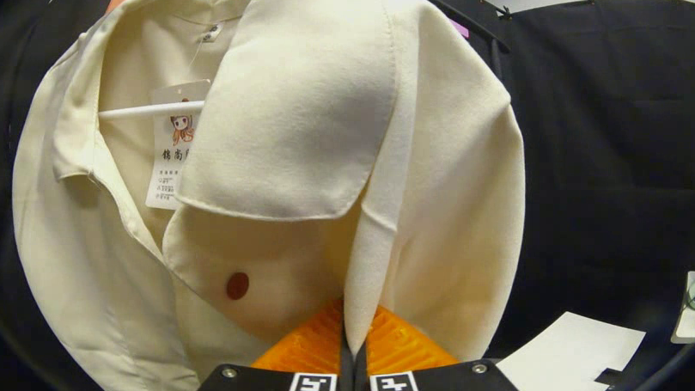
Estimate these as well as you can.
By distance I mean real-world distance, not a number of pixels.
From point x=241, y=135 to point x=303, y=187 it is 1.2 inches.
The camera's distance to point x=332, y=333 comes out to 4.1 inches.
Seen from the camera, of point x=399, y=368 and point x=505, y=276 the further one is point x=505, y=276.
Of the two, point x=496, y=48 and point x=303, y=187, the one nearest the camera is point x=303, y=187.
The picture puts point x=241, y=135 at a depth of 3.4 inches.
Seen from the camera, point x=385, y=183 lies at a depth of 3.8 inches.
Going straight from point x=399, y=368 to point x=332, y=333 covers 1.4 inches.
